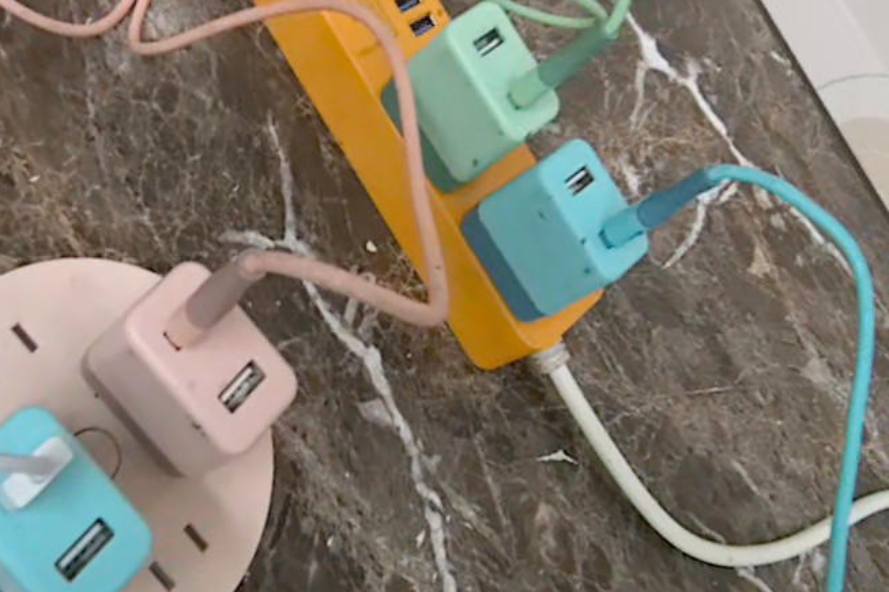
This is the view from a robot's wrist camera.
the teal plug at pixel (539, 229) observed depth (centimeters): 28.0
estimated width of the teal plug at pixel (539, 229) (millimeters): 48
